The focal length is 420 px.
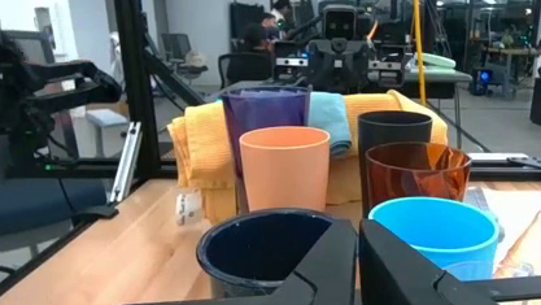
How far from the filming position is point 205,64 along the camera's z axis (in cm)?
600.6

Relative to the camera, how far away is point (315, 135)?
15.35 inches

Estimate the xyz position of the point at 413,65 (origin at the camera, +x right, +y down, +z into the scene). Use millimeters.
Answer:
(409, -248, 1172)

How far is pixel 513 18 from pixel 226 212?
6.359 metres

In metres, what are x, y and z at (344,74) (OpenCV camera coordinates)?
(0.098, -0.102, 0.549)

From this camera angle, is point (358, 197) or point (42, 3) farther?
point (42, 3)

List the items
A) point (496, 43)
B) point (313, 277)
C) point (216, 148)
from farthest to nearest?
1. point (496, 43)
2. point (216, 148)
3. point (313, 277)

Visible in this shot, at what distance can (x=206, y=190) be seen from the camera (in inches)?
21.39

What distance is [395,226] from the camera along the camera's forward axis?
312 millimetres

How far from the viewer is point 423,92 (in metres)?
1.043

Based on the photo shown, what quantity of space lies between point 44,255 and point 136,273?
13.7 cm

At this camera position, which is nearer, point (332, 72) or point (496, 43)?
point (332, 72)

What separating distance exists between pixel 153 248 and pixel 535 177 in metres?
0.654

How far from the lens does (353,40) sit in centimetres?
59.6

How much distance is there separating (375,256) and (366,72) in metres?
0.507

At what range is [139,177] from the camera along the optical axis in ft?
2.651

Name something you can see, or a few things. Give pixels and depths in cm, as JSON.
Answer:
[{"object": "amber cup", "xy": [415, 181], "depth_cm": 33.5}, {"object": "blue cup", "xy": [431, 232], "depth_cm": 31.4}]

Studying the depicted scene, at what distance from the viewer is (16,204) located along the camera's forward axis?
4.898ft
